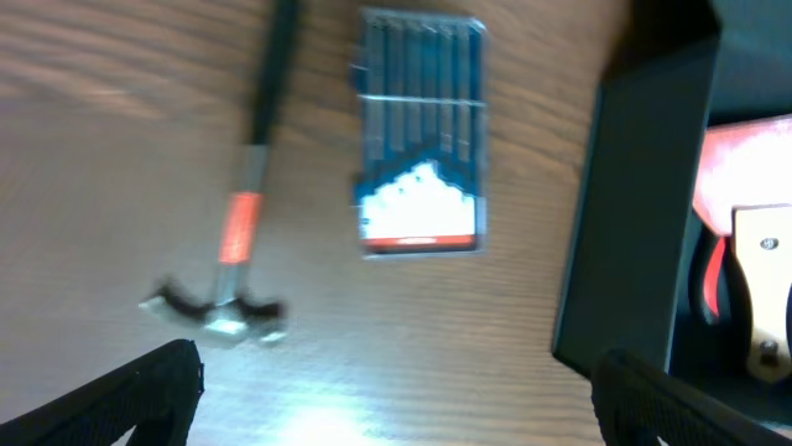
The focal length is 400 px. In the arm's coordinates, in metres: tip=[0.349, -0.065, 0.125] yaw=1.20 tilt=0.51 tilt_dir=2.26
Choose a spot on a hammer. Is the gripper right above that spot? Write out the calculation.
Hammer: at (232, 317)
Spot straight below the gripper: (333, 279)
Offset right in the picture ≈ -0.052 m
Offset up in the picture ≈ -0.017 m
Picture right, in the arm's axes = (cos(yaw), sin(yaw)) = (cos(1.20), sin(1.20)) = (0.362, 0.932)
Picture up, in the arm's axes = (-sin(yaw), cos(yaw)) = (-0.932, 0.362)
Move = offset right * picture right + offset up * picture up = -0.052 * (0.362, 0.932) + (-0.017) * (-0.932, 0.362) = (-0.003, -0.055) m
Target = tip + move = (0.349, -0.065) + (-0.003, -0.055) = (0.346, -0.120) m
Length of the move = sqrt((-0.003)^2 + (-0.055)^2) = 0.055 m
Lined up (within 0.02 m)? 0.055 >= 0.02, so no
